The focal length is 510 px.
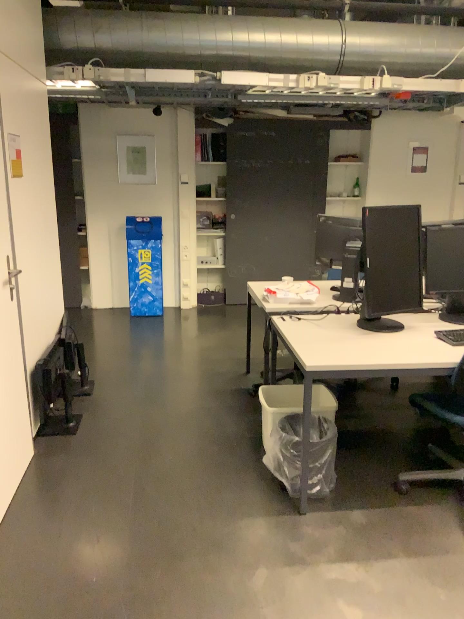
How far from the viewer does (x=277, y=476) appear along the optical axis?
8.40 ft

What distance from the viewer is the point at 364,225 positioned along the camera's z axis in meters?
2.60

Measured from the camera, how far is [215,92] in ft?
13.6

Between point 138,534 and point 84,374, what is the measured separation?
150 centimetres

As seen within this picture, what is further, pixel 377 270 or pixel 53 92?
pixel 53 92

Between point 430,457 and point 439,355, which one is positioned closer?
point 439,355

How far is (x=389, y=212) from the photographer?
2586 mm

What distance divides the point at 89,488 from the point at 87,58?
114 inches

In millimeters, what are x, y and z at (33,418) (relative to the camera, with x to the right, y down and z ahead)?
(-1083, 635, 2824)

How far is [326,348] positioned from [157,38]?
2662 mm

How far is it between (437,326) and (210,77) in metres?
2.48

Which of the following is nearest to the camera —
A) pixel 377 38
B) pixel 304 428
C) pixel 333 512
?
pixel 333 512

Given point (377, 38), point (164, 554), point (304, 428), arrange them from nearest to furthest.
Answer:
1. point (164, 554)
2. point (304, 428)
3. point (377, 38)

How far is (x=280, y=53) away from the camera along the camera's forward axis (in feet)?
12.6

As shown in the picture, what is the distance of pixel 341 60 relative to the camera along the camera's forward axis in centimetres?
392

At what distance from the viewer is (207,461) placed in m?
2.81

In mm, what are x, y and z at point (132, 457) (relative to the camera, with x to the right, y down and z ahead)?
(-543, 853, 2844)

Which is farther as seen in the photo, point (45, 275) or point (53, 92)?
point (53, 92)

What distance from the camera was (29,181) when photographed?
276 centimetres

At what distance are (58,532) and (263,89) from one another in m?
3.36

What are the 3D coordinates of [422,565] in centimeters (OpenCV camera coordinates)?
(77, 106, 207)

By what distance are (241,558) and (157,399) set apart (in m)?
1.66

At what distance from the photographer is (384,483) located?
262cm
